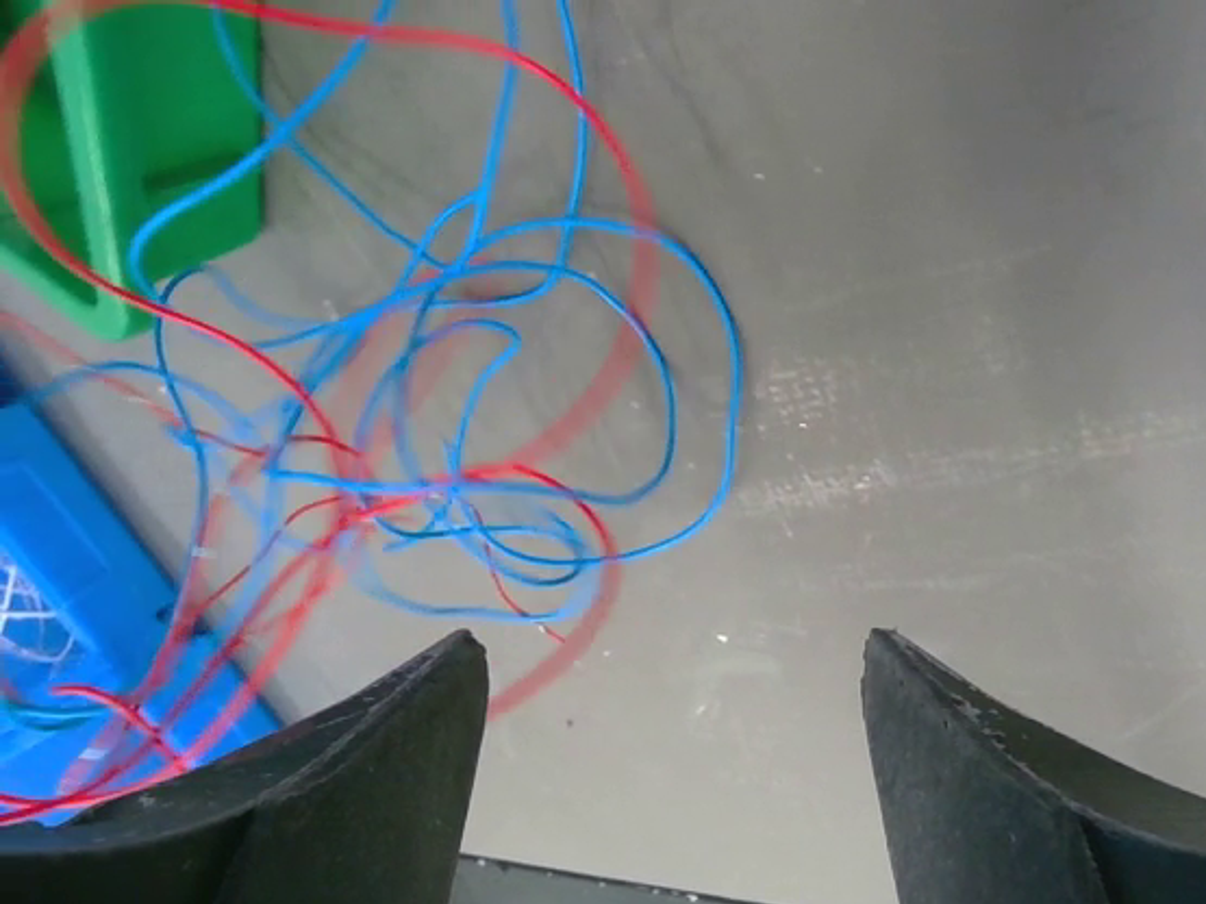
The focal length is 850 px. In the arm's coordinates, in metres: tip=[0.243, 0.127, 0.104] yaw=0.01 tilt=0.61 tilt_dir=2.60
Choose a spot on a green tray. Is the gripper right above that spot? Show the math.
Green tray: at (137, 114)
Where the gripper would land: (864, 440)
Error right in the image ≈ -0.184 m
Error up in the image ≈ 0.068 m
Image right, in the arm's axes = (cos(yaw), sin(yaw)) = (cos(0.01), sin(0.01)) = (1.000, 0.010)
Image up, in the arm's axes = (-sin(yaw), cos(yaw)) = (-0.010, 1.000)
Move = error right × image right + error up × image up = -0.184 × (1.000, 0.010) + 0.068 × (-0.010, 1.000) = (-0.185, 0.066) m
Goal = tip + move = (0.243, 0.127) + (-0.185, 0.066) = (0.058, 0.193) m
Length of the move = √((-0.185)² + 0.066²) = 0.196 m
Lined up (within 0.02 m)? 0.196 ≥ 0.02, so no
